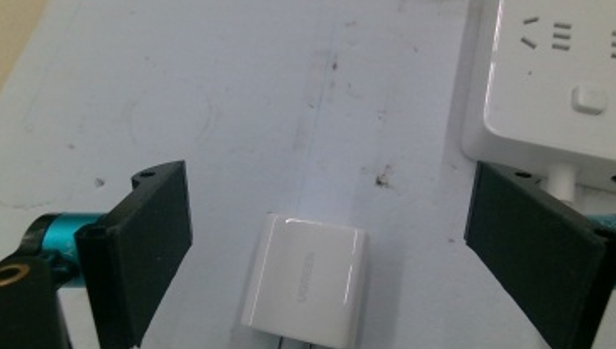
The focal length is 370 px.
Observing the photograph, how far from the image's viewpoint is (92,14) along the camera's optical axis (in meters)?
0.247

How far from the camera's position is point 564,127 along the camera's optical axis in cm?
16.3

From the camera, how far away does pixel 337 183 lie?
0.633ft

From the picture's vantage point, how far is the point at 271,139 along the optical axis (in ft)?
0.671

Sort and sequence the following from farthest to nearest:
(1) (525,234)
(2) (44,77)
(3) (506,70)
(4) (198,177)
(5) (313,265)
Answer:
(2) (44,77), (4) (198,177), (3) (506,70), (5) (313,265), (1) (525,234)

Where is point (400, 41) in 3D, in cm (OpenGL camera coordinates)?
(5.5, 7.9, -22.0)

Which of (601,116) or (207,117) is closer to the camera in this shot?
(601,116)

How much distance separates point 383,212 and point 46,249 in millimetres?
145

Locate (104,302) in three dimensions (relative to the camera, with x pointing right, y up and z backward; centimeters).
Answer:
(-4.1, -2.6, -7.2)

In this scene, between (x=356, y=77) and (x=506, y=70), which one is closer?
(x=506, y=70)

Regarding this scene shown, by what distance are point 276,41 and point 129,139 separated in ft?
0.349

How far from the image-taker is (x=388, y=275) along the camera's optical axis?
0.176 m

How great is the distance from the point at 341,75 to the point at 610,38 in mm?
129

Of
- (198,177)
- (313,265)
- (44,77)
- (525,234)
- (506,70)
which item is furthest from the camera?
(44,77)

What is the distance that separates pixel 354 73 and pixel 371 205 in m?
0.079

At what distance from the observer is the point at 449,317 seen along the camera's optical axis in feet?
0.550

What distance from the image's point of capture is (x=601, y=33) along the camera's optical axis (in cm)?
17.8

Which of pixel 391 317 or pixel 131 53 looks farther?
pixel 131 53

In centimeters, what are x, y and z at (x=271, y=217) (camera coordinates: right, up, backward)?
(-1.6, -1.9, -16.3)

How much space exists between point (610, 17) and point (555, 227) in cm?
16.5

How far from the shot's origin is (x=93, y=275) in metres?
0.070

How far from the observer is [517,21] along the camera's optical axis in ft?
0.603

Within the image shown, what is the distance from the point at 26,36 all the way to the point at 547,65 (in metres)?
0.318
